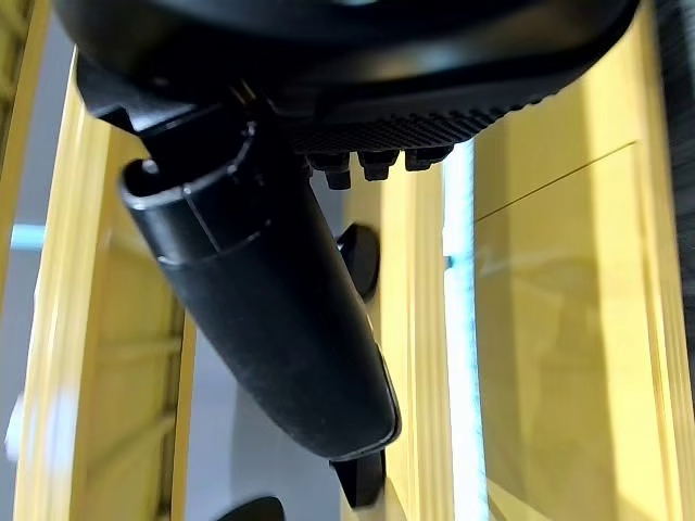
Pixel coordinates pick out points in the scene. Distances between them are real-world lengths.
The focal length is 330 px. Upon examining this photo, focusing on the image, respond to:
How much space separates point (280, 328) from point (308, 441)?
41 millimetres

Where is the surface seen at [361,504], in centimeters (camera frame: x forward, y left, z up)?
(45.7, -2.2, -33.0)

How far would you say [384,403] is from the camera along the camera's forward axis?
3.69 inches

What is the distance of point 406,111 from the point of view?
6.0 cm

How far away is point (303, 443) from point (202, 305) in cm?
5.2

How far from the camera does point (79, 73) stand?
0.158 feet

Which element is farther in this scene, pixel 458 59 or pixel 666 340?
pixel 666 340

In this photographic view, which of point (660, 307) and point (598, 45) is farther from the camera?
point (660, 307)

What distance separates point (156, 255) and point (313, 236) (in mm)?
29

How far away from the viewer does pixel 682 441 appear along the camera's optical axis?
433 mm

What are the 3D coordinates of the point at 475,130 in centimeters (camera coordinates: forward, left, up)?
(7.1, -2.8, 3.0)

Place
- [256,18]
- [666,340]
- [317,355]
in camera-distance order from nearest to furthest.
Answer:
[256,18]
[317,355]
[666,340]

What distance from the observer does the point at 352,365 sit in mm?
80

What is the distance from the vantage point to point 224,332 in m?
0.069

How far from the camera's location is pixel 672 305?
0.463 metres

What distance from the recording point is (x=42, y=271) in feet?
1.108

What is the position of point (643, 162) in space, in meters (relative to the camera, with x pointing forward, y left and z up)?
(0.483, -0.443, 0.159)

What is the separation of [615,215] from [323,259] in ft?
2.045

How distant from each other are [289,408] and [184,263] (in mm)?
45

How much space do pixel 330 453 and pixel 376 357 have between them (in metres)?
0.032

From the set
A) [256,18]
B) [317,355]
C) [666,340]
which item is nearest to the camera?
[256,18]

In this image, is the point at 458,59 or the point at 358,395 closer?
the point at 458,59

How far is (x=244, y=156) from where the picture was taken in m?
0.053
